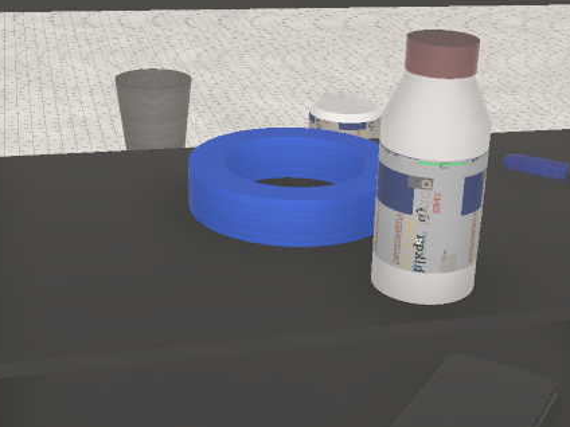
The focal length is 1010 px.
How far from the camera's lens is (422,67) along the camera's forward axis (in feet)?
1.328

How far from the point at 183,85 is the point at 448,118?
0.537m

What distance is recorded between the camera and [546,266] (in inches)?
18.55

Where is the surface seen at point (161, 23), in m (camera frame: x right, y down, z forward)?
(-0.186, -0.289, 1.563)

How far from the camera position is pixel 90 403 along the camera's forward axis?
0.603 m

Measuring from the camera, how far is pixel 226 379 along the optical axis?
0.629 metres

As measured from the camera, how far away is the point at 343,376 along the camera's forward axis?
634 millimetres

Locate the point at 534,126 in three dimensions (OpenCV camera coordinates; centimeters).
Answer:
(28.3, -9.8, 113.9)

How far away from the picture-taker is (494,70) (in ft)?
4.477

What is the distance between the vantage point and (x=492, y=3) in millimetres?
371

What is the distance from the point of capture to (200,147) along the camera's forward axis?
0.542 meters

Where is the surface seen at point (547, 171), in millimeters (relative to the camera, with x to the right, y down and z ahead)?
(152, -25, 579)

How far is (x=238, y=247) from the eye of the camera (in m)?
0.483
